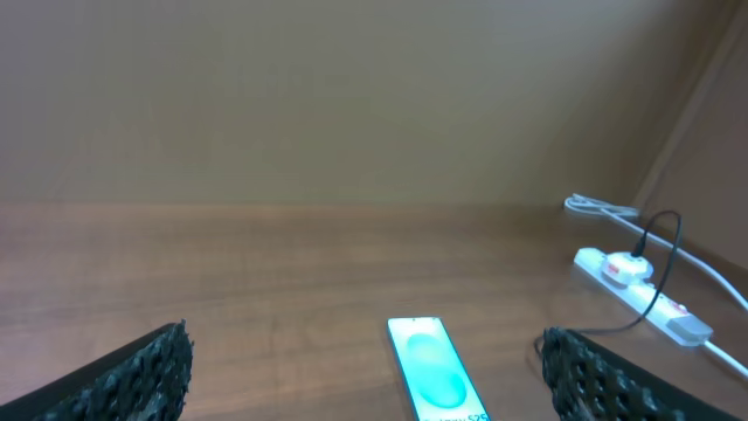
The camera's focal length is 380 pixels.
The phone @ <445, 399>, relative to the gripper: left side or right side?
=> right
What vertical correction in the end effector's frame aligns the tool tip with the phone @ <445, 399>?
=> down: 0.246 metres
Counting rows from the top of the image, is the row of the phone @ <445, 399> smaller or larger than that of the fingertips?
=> larger
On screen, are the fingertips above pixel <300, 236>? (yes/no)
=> no
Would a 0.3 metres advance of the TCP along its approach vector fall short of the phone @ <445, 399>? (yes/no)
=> no
